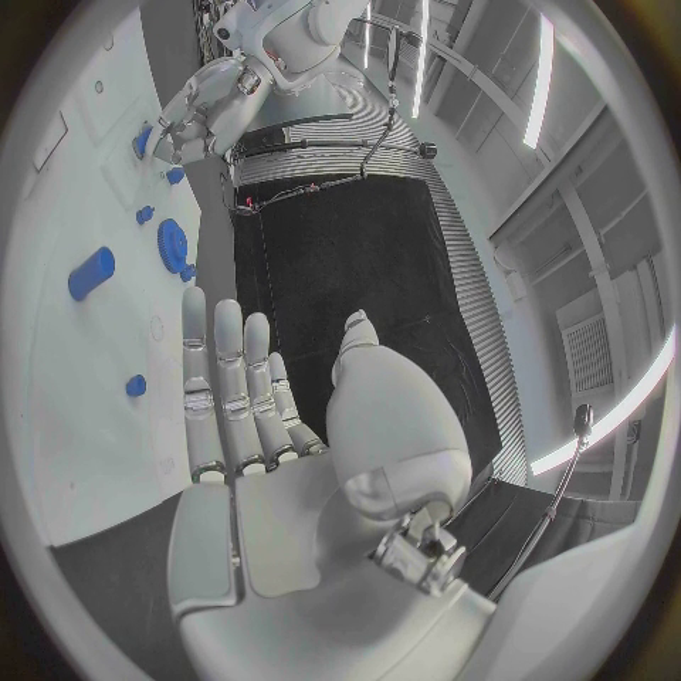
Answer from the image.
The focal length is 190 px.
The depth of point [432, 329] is 106.2 cm.
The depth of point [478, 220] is 162.8 cm.
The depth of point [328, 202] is 105.6 cm.
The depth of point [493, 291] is 143.7 cm.
